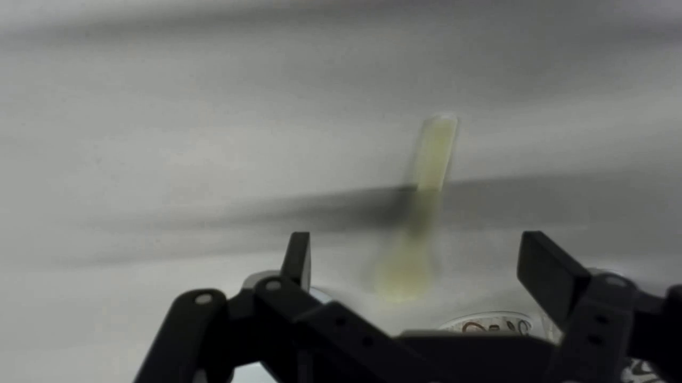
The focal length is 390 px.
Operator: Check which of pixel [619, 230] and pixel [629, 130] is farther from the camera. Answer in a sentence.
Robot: Pixel [619, 230] is the farther one.
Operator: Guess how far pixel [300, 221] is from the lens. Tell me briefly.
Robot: Around 20.5 centimeters.
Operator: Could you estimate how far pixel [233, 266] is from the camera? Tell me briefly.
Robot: 23.8 centimeters or so.
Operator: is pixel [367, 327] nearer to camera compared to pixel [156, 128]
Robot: yes
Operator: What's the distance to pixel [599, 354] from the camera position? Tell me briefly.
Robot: Estimated at 7.9 centimeters.
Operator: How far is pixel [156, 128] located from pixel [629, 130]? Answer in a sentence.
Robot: It's about 19.6 centimeters.
